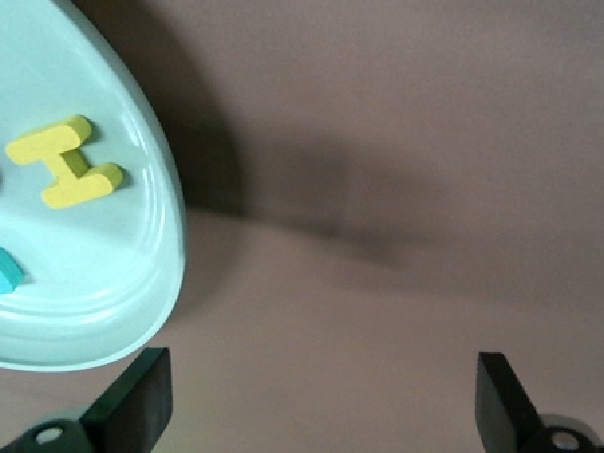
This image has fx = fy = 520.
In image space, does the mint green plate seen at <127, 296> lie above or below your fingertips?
Above.
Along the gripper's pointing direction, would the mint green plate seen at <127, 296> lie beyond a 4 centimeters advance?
Yes.
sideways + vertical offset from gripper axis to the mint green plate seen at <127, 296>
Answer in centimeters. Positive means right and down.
[-8.8, -0.8]
